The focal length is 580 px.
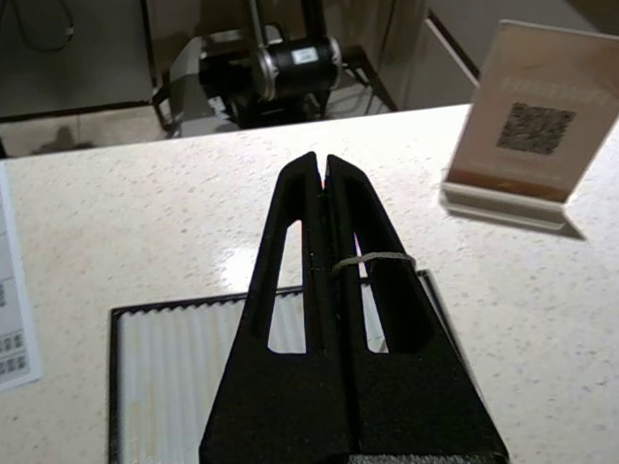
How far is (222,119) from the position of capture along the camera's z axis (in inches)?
55.88

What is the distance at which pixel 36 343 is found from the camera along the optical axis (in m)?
0.373

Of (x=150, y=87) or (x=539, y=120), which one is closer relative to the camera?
(x=539, y=120)

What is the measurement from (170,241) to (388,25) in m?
1.428

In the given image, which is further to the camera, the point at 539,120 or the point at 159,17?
the point at 159,17

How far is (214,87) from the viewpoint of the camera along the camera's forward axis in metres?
1.500

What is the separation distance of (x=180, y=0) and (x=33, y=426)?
162.4cm

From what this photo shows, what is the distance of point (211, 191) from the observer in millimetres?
467

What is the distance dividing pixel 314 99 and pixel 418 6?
1.210 ft

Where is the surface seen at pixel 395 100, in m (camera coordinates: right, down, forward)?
(0.256, -0.397, 1.740)

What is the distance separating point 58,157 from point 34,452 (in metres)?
0.250

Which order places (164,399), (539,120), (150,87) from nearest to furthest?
(164,399) → (539,120) → (150,87)

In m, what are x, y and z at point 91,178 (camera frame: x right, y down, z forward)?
(-0.181, -0.044, 0.467)

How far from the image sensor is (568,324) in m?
0.421

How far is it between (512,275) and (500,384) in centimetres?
9.2

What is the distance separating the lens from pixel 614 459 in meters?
0.363

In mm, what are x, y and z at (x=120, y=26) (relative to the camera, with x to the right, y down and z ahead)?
(-582, -634, 1714)

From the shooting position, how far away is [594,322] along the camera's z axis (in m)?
0.424

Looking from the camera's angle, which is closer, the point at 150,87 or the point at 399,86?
the point at 399,86

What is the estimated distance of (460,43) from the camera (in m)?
1.337

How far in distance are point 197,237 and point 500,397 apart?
237 mm

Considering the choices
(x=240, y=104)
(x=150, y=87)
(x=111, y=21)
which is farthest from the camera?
(x=150, y=87)

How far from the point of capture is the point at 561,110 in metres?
0.417
